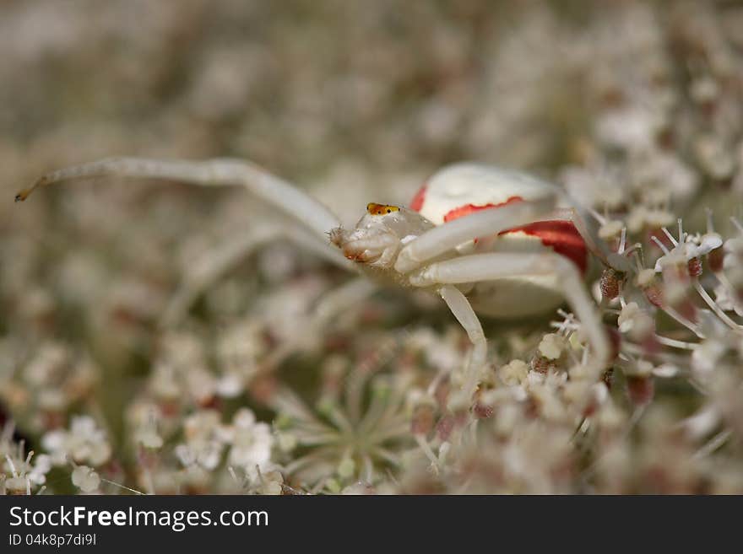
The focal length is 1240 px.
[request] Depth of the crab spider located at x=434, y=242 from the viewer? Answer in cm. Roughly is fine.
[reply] 4cm
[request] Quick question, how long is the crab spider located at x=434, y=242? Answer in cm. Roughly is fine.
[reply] 2cm
